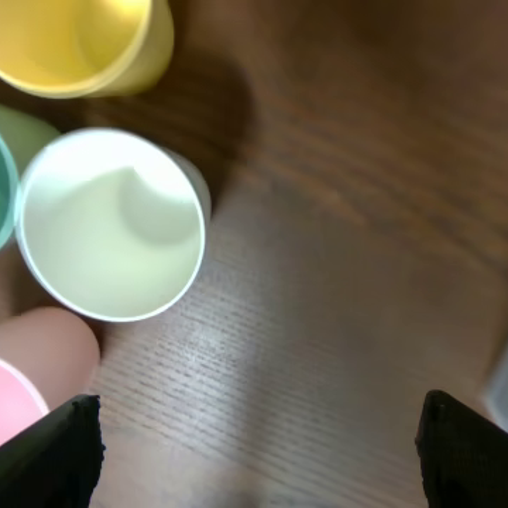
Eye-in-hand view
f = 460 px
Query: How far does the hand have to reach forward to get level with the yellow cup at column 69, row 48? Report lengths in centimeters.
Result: 19 cm
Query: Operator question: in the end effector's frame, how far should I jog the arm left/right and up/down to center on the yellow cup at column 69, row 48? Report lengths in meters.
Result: left: 0.09 m; up: 0.06 m
